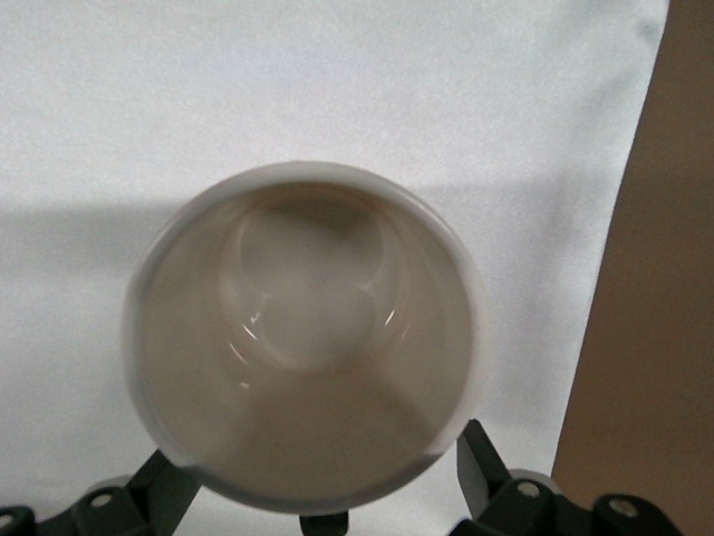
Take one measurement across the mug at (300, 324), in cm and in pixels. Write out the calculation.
Actual size ≈ 11.0 cm
Edges: (300, 163), (300, 513)
Apparent size = 513 - 163 = 350 px
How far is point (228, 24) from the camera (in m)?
0.168
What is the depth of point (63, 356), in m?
0.186
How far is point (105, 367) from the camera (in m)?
0.188
